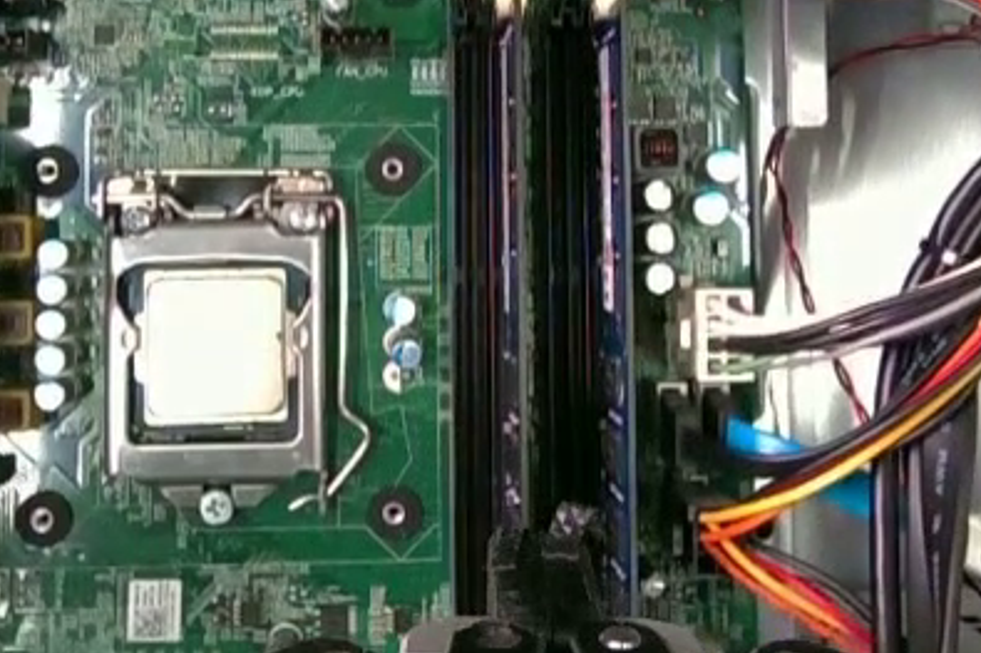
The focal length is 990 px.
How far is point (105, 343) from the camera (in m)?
0.207
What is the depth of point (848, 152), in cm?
24.1
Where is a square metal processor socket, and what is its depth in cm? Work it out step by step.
Position in the image: (214, 321)
Edges: (212, 269), (212, 425)
Size in pixels = 425 - 269 = 156 px
Real size ≈ 3.3 cm
Depth = focal length × real size / size in pixels = 990 × 3.3 / 156 = 20.9 cm
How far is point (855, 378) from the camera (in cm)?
22.8
